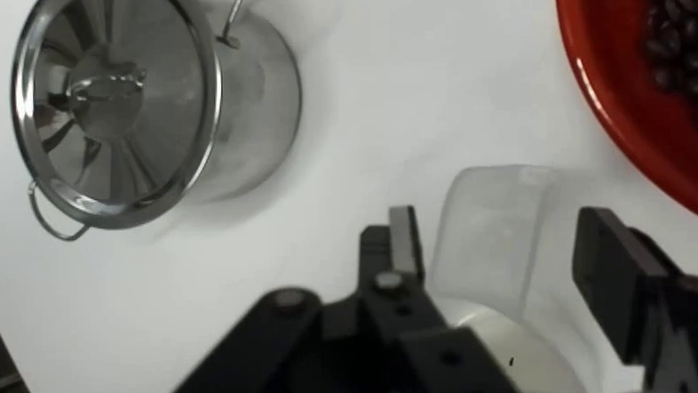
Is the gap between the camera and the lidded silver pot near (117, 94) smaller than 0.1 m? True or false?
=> false
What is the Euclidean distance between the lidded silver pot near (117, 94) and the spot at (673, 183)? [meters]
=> I'd say 0.187 m.
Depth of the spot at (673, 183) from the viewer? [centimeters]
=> That's 17.7 cm.
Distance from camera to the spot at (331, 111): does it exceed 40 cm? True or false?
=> false
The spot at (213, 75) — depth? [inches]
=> 8.6 in, roughly.
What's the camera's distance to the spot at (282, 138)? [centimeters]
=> Around 27.5 cm.
